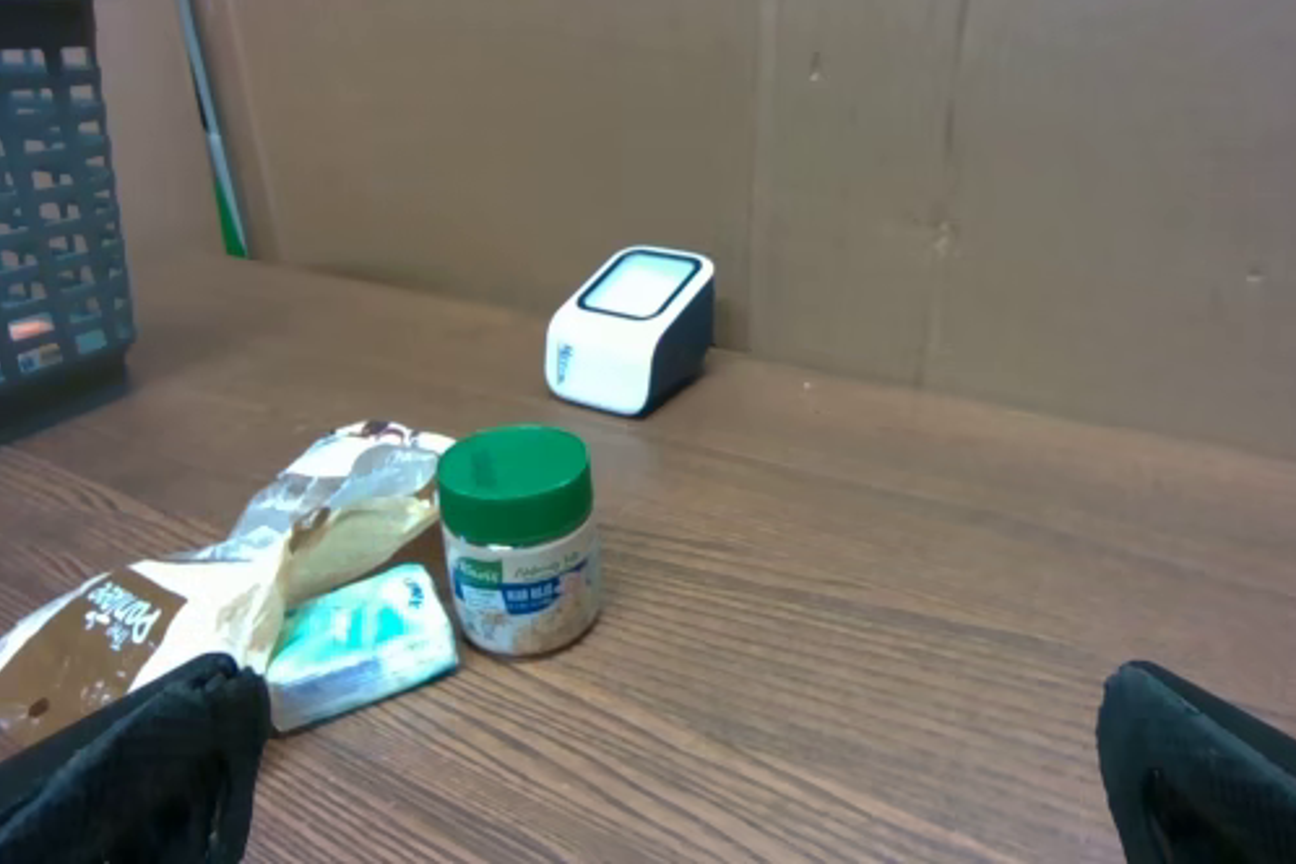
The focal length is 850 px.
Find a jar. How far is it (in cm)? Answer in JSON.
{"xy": [516, 495], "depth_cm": 34.1}
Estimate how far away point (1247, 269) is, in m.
0.52
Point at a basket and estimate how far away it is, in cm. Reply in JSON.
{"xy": [3, 300], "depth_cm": 53.6}
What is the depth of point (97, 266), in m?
0.59
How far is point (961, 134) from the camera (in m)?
0.57
